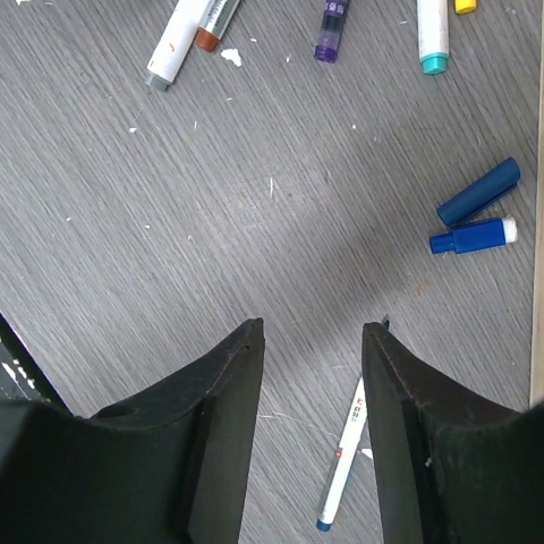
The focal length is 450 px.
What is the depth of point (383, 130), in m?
0.22
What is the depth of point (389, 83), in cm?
21.1
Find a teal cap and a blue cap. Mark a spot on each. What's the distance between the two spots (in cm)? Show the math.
Teal cap: at (433, 62), depth ≈ 19.8 cm
Blue cap: at (499, 181), depth ≈ 20.7 cm
Offset in the image plane ≈ 6.1 cm
Depth offset = 20.7 - 19.8 = 0.9 cm
Straight-line distance = √(offset in the image plane² + depth offset²) = √(6.1² + 0.9²) = 6.2 cm
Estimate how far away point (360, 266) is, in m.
0.23
